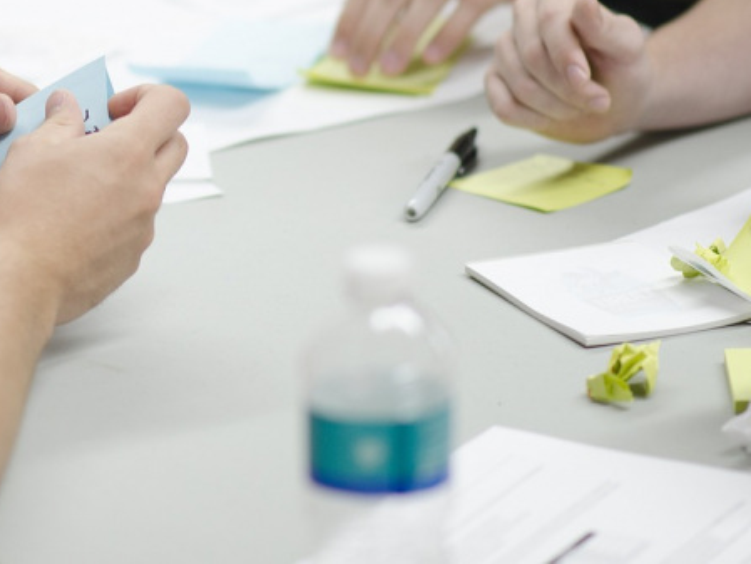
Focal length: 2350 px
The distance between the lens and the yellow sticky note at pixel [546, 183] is 115 cm.
